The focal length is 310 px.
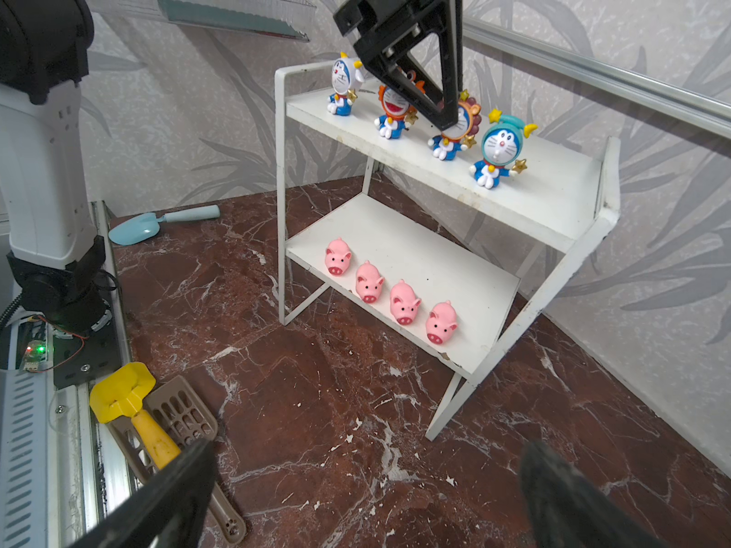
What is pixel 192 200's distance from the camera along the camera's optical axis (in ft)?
2.520

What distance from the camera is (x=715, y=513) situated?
0.440 m

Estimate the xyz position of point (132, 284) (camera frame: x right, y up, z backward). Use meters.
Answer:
(-0.403, -0.017, -0.530)

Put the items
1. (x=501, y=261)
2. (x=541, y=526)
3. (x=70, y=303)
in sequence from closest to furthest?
(x=541, y=526) → (x=70, y=303) → (x=501, y=261)

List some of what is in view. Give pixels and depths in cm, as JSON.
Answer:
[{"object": "white-hooded figurine", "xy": [341, 79], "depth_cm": 27.8}, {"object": "white shelf", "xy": [552, 189], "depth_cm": 26.4}]

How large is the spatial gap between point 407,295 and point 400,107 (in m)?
0.183

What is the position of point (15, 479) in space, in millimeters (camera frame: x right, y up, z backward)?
(-381, -209, -331)

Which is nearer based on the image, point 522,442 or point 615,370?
point 522,442

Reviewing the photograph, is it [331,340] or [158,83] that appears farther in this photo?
[158,83]

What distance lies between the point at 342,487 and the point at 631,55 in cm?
72.1

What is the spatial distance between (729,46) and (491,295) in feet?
1.407

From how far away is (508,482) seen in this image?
0.419m

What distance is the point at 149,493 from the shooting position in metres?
0.070

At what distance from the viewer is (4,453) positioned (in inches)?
13.53

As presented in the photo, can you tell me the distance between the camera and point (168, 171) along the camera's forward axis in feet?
2.295

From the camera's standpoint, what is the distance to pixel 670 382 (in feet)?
1.788

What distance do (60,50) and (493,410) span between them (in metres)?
0.627

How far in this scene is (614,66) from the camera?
497 millimetres
